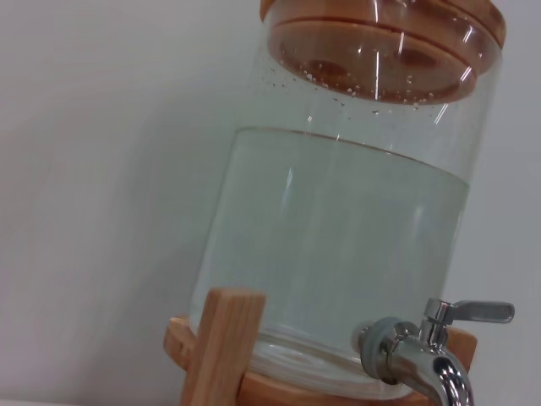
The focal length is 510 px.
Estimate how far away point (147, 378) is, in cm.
43.9
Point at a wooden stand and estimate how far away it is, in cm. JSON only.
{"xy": [215, 359], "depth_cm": 23.5}
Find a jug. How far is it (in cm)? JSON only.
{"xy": [347, 185], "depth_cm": 26.5}
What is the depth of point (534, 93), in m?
0.59
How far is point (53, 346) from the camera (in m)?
0.41
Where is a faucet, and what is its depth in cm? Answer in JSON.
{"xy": [401, 351], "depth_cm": 25.1}
